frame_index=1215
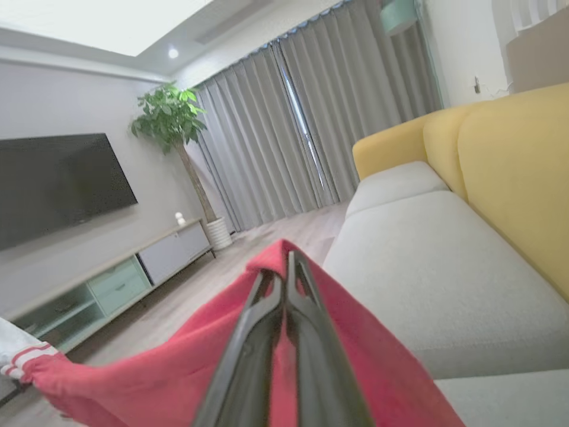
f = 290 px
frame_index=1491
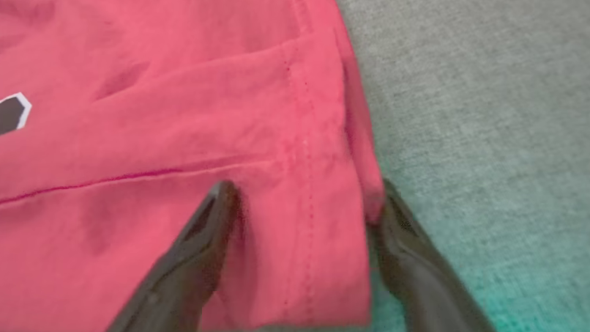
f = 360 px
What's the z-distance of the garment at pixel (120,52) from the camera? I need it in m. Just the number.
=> 0.14
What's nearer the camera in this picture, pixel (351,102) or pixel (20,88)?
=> pixel (351,102)
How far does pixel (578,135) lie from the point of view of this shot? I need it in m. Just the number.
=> 0.09
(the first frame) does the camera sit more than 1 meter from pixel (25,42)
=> yes
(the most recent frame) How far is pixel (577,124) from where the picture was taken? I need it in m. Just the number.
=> 0.09
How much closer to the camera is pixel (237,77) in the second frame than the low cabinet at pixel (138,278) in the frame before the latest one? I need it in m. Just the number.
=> 2.19
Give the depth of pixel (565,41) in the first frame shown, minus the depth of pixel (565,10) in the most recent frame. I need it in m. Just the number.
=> 0.80
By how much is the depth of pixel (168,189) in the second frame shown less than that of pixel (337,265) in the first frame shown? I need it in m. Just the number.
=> 0.88
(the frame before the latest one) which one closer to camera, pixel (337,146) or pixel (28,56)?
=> pixel (28,56)
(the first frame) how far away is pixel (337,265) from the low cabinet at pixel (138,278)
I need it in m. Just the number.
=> 1.93
